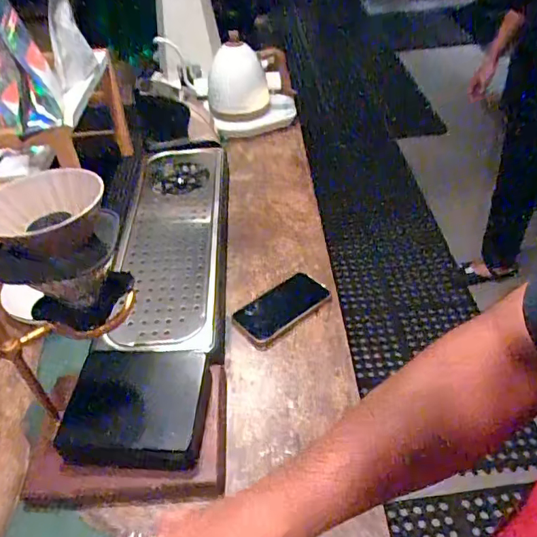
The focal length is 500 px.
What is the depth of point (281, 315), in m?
0.734
